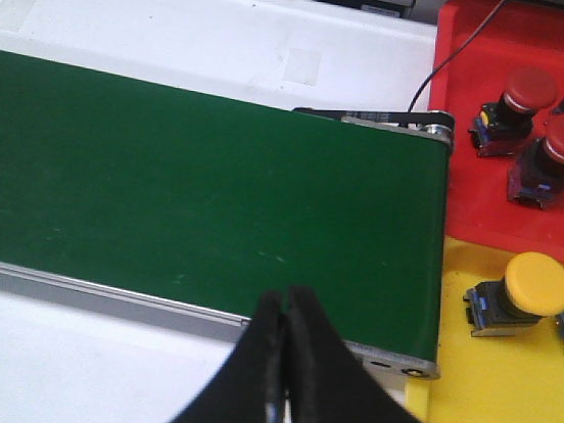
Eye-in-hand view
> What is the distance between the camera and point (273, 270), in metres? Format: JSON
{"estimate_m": 0.300}
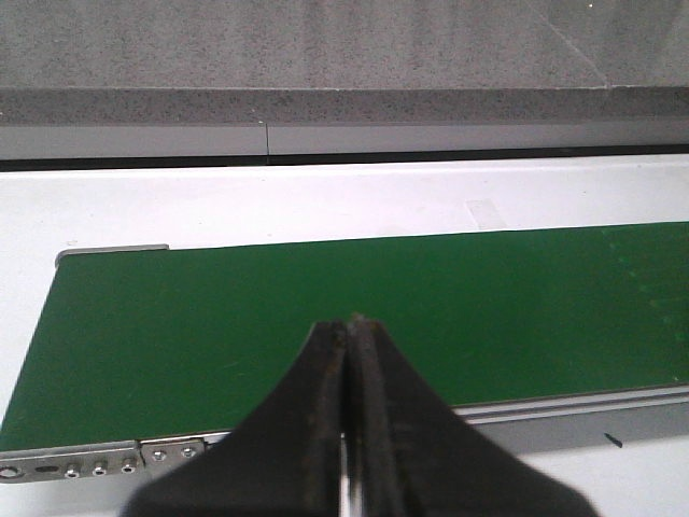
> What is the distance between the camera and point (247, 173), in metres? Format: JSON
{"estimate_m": 0.587}
